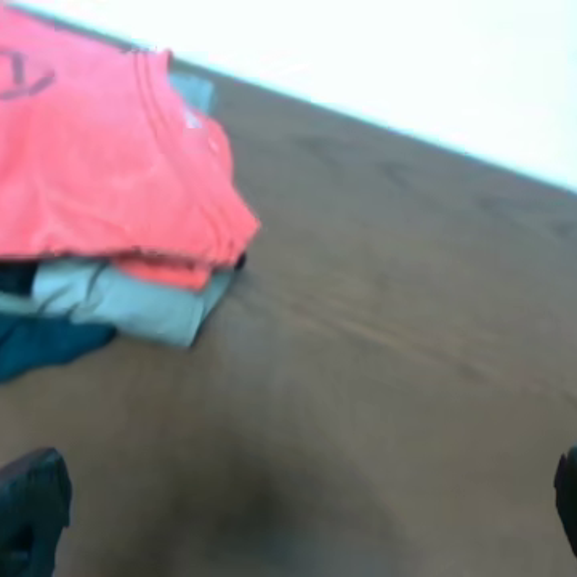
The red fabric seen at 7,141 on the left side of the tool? yes
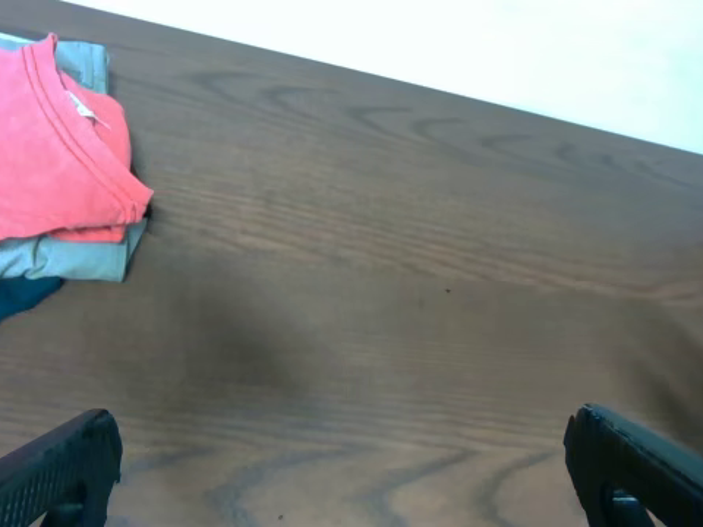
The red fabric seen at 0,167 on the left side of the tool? yes
